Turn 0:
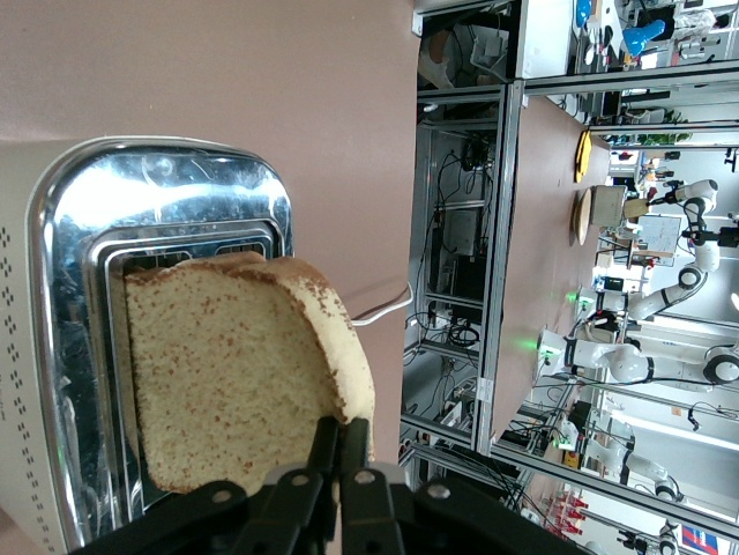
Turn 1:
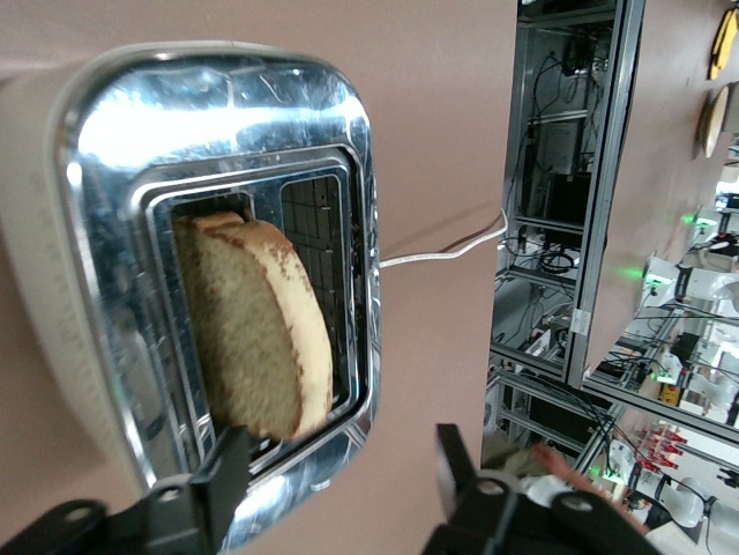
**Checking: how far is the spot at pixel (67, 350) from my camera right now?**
21.7 centimetres

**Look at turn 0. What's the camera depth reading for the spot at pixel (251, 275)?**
15.8 centimetres

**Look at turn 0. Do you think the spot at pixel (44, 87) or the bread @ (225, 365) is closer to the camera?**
the bread @ (225, 365)

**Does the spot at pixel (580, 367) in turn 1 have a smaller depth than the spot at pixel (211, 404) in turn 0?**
no

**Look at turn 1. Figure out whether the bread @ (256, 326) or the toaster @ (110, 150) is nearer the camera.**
the toaster

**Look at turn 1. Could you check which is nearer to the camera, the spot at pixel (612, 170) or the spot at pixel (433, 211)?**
the spot at pixel (433, 211)

